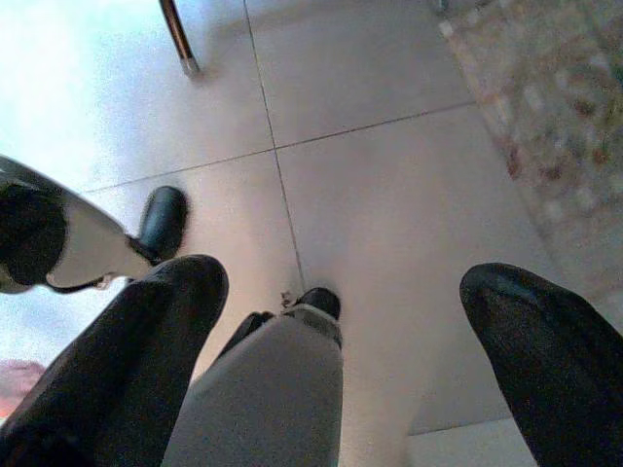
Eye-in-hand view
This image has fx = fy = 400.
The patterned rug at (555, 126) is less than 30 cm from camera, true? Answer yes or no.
no
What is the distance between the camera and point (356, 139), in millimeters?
604 mm
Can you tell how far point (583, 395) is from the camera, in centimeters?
6.5 cm
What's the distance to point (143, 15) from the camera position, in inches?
25.3 in
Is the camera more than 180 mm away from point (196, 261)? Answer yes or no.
no
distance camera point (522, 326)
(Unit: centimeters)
7.6 cm
